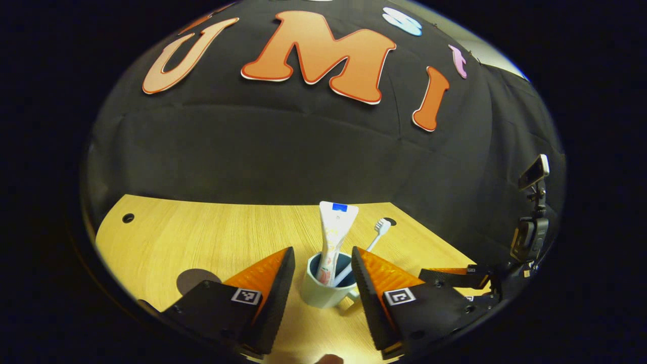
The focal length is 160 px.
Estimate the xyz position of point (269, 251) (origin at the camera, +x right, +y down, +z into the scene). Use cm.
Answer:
(-13.8, 19.5, 37.0)

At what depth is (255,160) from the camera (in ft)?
1.37

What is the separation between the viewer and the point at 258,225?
0.45 metres

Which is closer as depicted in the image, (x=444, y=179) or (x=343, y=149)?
(x=343, y=149)

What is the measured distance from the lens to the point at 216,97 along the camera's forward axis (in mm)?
277

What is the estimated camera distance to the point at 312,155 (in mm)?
473

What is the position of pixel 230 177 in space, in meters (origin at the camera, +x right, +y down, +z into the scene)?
(-0.269, -0.025, 0.414)

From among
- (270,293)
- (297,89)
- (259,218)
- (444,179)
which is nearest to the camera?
(270,293)

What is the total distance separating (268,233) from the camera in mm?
432

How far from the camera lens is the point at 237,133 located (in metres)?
0.36

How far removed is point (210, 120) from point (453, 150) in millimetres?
1120

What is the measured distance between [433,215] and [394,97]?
0.89 metres

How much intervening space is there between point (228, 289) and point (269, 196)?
456 mm

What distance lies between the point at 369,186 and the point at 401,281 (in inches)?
22.34

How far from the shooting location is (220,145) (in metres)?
0.35

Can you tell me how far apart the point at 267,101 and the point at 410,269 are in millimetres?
661

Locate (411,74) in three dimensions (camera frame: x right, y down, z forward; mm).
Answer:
(336, -476, 402)

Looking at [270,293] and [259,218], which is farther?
[259,218]

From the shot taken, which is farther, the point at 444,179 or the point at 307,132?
the point at 444,179

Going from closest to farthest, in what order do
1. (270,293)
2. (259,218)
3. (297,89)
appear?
(270,293) < (297,89) < (259,218)

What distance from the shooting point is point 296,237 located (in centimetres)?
45.0

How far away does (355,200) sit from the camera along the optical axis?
0.64 meters

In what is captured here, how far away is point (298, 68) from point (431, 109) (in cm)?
58.0
